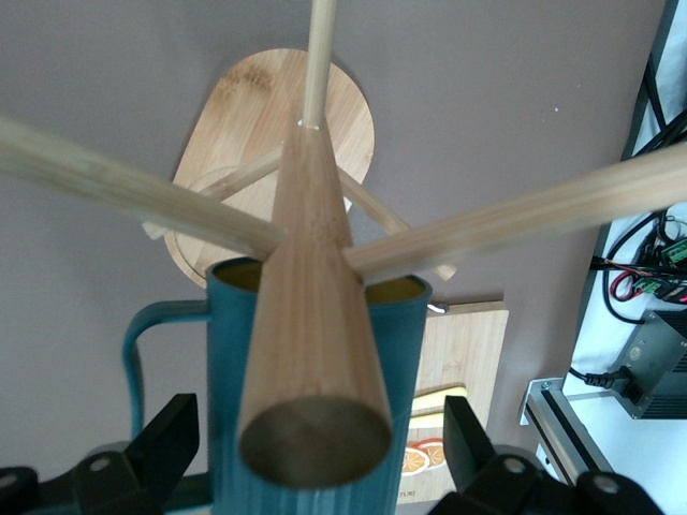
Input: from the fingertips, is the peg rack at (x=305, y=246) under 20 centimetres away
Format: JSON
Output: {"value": true}
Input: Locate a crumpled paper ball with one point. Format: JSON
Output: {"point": null}
